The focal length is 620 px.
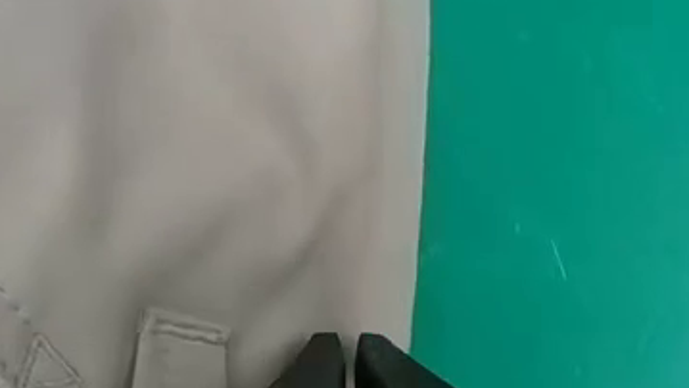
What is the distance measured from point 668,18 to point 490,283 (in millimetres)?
85

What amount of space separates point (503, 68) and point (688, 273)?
2.73 inches

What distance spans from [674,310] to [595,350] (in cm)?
2.3

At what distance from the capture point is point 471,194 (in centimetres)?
16.2

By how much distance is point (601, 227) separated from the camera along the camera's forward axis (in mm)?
165

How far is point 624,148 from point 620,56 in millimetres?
24

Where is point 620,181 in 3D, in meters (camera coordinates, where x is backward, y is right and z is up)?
(-0.167, 0.069, 0.003)

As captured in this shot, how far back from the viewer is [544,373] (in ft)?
0.509

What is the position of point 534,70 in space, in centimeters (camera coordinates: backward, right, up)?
(-17.0, 4.8, 3.1)

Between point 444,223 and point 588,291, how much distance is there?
1.56 inches

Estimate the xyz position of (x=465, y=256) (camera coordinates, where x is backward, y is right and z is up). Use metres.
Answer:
(-0.158, 0.029, -0.016)

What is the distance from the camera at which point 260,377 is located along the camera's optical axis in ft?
0.382

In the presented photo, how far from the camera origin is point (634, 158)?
0.554 feet

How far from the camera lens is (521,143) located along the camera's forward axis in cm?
16.6

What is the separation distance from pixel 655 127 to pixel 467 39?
0.053m

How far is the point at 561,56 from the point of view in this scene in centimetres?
17.2

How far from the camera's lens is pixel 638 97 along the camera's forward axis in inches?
6.78

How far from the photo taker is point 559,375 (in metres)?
0.156
